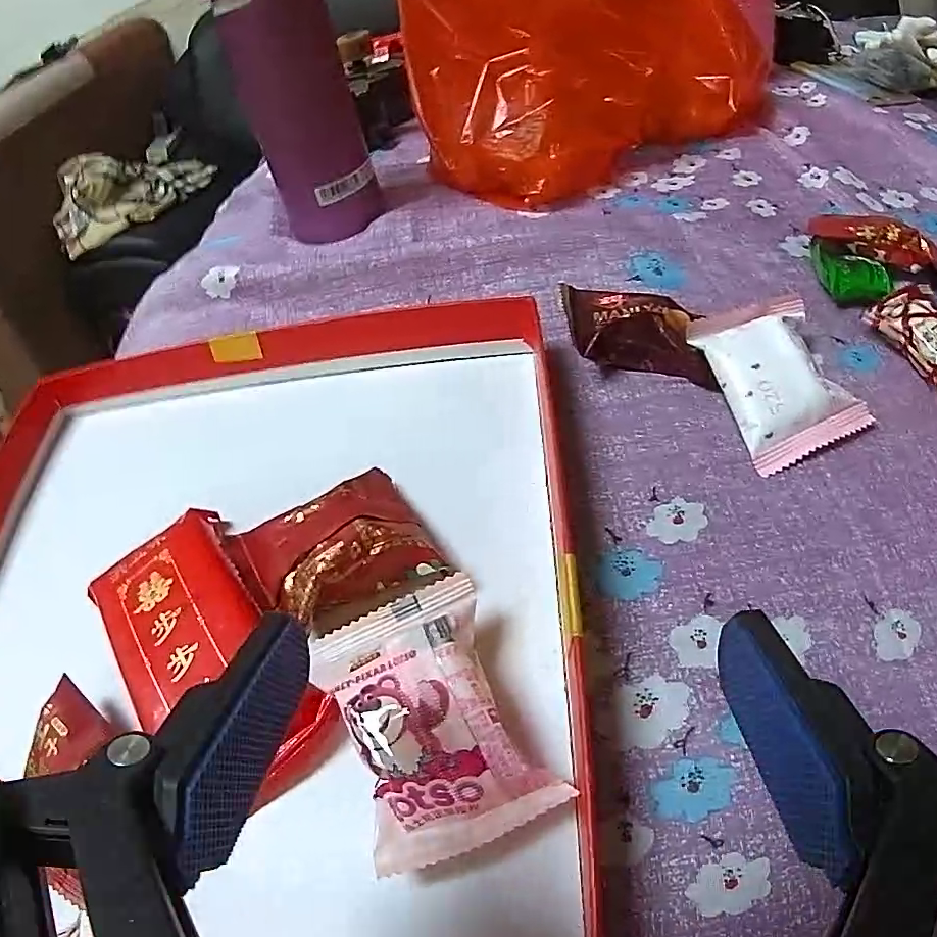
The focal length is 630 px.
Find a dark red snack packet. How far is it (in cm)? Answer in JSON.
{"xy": [620, 331], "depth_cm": 24.2}
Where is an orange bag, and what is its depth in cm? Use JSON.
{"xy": [562, 36], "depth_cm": 30.4}
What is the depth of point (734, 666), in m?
0.10
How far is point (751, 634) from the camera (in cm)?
9.8
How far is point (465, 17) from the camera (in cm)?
32.6
